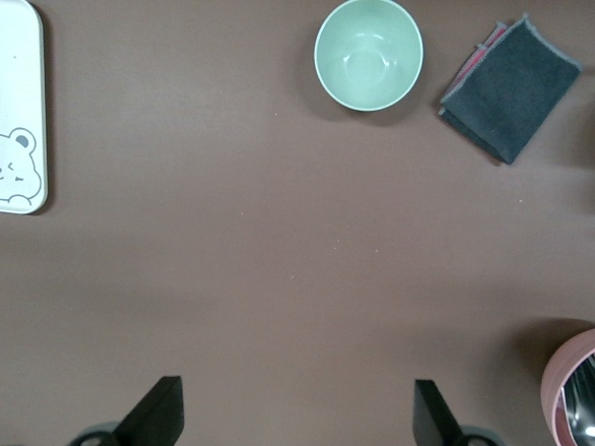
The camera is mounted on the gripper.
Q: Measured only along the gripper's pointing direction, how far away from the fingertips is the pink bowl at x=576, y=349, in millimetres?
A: Approximately 280 millimetres.
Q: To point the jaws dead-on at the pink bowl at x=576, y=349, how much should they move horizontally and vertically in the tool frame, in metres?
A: You'd move 0.305 metres to the right and 0.096 metres down.
